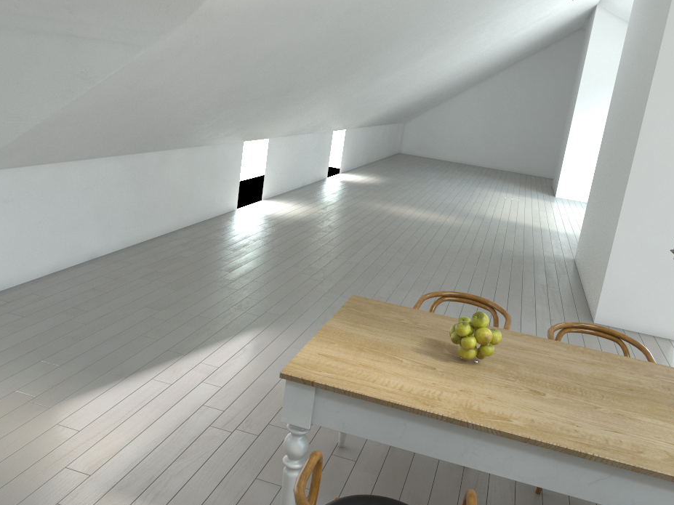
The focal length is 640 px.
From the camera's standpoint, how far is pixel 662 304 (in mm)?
5772

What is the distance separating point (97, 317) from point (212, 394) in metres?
1.33

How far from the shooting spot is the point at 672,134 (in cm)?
545

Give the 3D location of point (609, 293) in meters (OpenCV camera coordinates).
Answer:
(2.49, 0.37, 5.88)

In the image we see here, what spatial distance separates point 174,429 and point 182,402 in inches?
10.6

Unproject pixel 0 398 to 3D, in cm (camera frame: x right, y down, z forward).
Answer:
(-174, 76, 339)

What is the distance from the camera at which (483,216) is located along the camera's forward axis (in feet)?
34.8

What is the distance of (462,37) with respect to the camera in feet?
28.9

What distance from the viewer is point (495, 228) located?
9770 millimetres

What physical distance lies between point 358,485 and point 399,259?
14.0ft

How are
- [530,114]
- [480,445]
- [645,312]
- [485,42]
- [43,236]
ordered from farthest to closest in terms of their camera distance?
1. [530,114]
2. [485,42]
3. [645,312]
4. [43,236]
5. [480,445]

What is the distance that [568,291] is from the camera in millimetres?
6894

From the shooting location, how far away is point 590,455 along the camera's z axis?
2.08 metres

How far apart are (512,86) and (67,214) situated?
49.7 ft

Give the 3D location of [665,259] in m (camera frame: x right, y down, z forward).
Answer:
(2.92, 0.06, 5.69)

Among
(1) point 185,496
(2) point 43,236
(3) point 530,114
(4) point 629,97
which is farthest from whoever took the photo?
(3) point 530,114

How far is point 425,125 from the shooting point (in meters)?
18.8

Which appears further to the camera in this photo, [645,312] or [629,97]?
[629,97]

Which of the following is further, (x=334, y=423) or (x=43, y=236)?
(x=43, y=236)

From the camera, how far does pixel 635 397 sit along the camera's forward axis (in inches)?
100

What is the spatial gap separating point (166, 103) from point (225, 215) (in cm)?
326

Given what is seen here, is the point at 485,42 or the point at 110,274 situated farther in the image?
the point at 485,42

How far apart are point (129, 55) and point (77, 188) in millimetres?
1988
